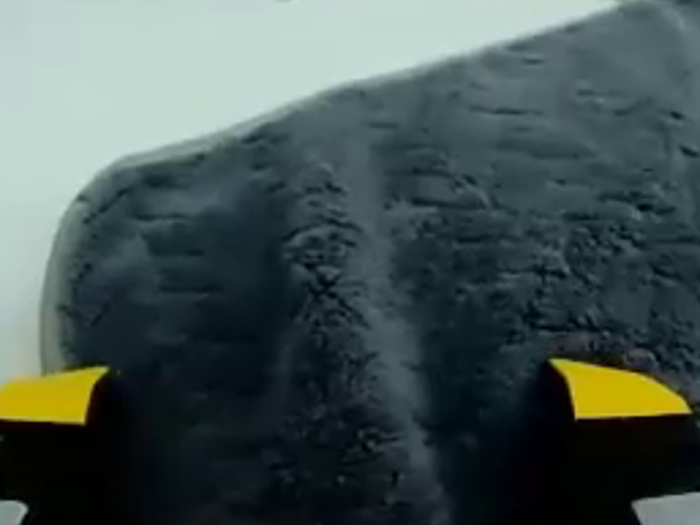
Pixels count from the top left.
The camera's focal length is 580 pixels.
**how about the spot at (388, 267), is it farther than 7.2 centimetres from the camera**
yes

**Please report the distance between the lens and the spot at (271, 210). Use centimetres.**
approximately 17 centimetres

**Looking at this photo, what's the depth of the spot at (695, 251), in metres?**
approximately 0.15 metres

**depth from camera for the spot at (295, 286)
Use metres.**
approximately 0.15 metres

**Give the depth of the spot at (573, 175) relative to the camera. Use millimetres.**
approximately 182 millimetres

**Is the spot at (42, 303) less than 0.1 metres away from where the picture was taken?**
no

